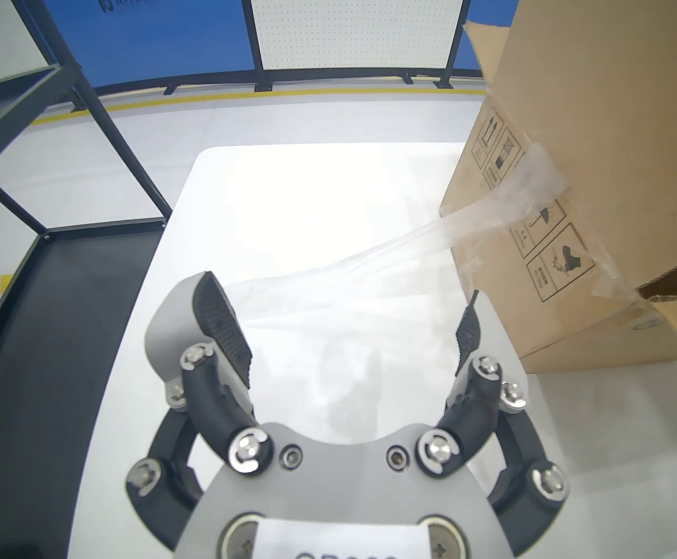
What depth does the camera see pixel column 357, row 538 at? approx. 0.042 m
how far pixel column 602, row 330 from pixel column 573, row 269 approx. 0.042 m
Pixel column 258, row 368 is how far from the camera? approx. 0.249 m
